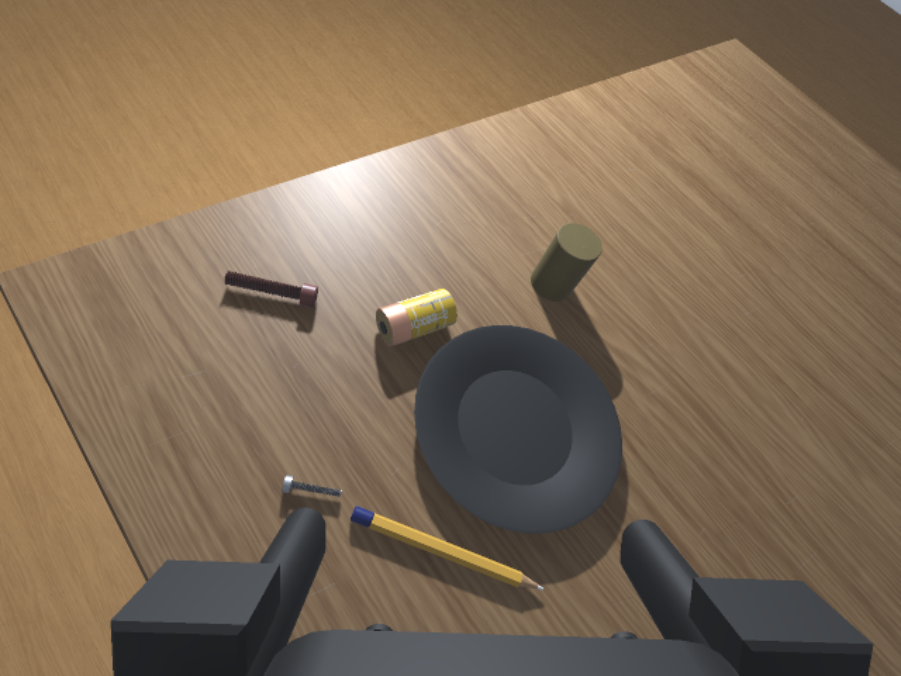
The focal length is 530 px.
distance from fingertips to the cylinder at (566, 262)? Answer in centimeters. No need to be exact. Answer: About 37 centimeters straight-line.
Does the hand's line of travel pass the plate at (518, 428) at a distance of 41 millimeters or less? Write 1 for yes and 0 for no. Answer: 0
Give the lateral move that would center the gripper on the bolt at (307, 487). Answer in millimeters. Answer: 102 millimeters to the left.
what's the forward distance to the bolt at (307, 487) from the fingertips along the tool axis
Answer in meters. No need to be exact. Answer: Roughly 0.23 meters ahead of the tips.
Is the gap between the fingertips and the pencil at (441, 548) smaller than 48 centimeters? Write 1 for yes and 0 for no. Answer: 1
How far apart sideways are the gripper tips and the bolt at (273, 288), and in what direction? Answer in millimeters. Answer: 146 millimeters to the left, approximately.
